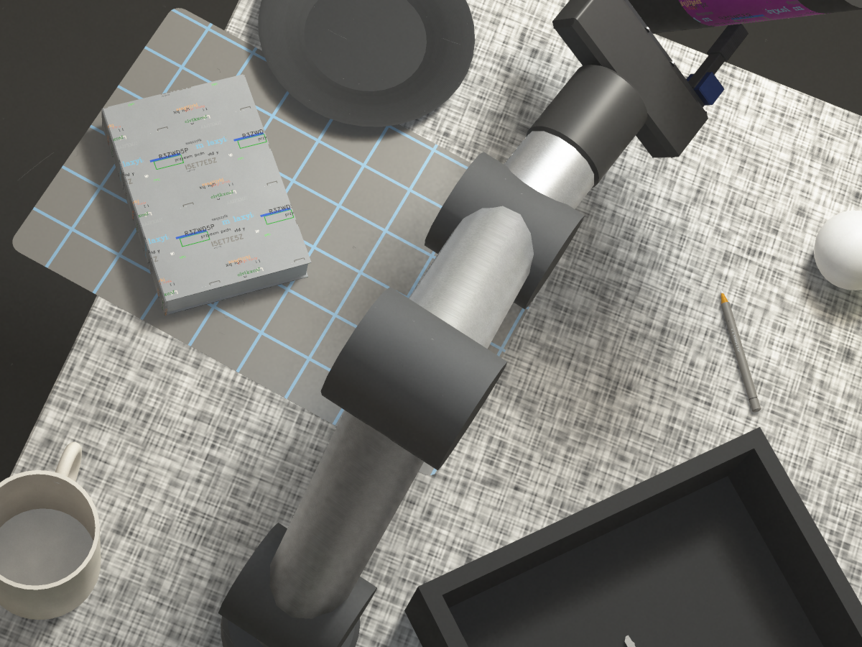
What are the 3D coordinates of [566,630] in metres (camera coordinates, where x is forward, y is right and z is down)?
(1.506, 0.104, 0.237)

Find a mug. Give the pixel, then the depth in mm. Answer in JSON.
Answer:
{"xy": [47, 540], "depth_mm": 1472}

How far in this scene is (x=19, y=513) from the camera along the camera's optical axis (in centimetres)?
147.7

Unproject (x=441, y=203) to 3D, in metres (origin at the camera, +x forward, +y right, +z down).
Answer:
(1.629, 0.009, -0.100)

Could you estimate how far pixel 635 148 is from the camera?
1676 millimetres

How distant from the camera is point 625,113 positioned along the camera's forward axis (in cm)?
139.5

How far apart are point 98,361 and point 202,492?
13.4cm

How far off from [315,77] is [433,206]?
0.15 m

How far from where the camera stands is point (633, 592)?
1.52m

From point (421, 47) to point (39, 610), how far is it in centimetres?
58.2

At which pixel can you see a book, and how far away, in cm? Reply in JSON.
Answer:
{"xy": [205, 194], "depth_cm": 156.8}

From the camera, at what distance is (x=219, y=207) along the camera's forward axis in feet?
5.14

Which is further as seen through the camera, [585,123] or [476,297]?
[585,123]

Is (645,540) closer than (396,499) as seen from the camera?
No

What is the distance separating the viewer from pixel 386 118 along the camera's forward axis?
64.35 inches

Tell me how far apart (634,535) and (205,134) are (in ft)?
1.55

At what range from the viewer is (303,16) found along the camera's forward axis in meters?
1.67

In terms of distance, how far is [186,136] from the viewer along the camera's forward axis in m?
1.58

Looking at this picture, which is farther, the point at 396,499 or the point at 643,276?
the point at 643,276
